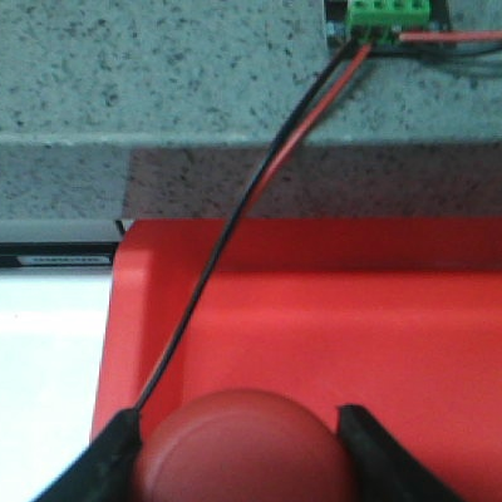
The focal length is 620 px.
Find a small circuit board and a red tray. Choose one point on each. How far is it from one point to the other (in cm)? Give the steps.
Small circuit board: at (377, 21), depth ≈ 16.6 cm
Red tray: at (486, 335), depth ≈ 23.3 cm
Gap in the image plane ≈ 10.5 cm
Depth gap = 23.3 − 16.6 = 6.7 cm
Distance = √(gap in the image plane² + depth gap²) = √(10.5² + 6.7²) = 12.5 cm
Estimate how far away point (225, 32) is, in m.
0.184
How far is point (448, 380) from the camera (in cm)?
22.6
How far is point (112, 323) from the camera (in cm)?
21.4
